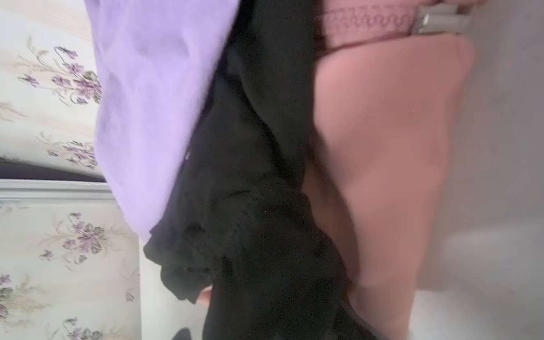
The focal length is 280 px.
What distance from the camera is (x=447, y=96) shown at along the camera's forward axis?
3.42 inches

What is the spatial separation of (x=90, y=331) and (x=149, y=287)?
20.6 centimetres

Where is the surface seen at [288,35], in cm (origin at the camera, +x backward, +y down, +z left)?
(-9.7, -4.2, -0.5)

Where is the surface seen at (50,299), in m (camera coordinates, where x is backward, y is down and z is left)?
(-0.547, 0.258, 0.472)

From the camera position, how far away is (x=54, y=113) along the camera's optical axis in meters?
0.458

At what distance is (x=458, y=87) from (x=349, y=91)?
1.27 inches

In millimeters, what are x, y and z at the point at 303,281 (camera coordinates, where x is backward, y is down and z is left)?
(-91, 35, -10)

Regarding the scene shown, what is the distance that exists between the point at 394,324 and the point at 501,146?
64mm

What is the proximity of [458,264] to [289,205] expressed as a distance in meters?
0.062

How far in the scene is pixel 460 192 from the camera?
100 mm

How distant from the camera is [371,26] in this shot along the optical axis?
8.6 centimetres

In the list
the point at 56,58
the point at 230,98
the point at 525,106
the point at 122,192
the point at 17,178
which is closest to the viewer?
the point at 525,106

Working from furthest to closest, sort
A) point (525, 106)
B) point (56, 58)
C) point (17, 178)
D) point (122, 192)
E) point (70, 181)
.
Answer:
point (70, 181), point (17, 178), point (56, 58), point (122, 192), point (525, 106)

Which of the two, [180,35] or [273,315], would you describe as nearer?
[273,315]

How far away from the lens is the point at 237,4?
0.339 ft

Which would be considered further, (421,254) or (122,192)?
(122,192)

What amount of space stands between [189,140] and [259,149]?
4.4 cm

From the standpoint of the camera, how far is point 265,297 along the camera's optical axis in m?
0.091

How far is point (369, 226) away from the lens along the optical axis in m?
0.090

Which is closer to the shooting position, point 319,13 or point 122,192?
point 319,13

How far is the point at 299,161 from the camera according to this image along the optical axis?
3.90 inches

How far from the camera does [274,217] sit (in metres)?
0.093

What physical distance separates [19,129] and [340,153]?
0.636 meters
